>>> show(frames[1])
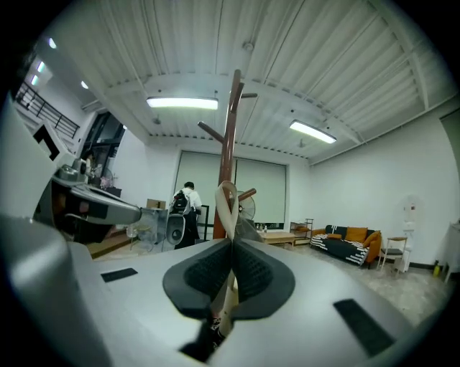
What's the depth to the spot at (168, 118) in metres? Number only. 3.2
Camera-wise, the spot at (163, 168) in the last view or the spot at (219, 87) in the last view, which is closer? spot at (219, 87) in the last view
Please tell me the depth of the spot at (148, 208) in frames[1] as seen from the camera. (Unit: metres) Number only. 3.1
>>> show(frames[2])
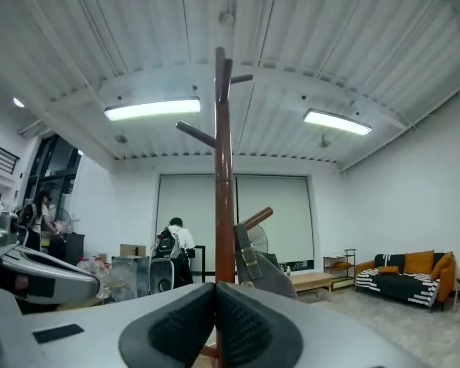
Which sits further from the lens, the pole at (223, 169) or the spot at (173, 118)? spot at (173, 118)
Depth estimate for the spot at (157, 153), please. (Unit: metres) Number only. 4.6
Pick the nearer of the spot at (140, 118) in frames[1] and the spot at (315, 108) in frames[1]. spot at (315, 108) in frames[1]
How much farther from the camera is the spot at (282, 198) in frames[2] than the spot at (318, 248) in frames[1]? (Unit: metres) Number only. 1.9
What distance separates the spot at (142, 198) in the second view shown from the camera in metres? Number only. 4.4
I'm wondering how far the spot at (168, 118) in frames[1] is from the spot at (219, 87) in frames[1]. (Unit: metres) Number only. 2.2
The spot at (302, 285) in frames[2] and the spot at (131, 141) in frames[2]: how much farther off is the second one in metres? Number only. 0.8
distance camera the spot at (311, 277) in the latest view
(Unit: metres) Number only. 3.5
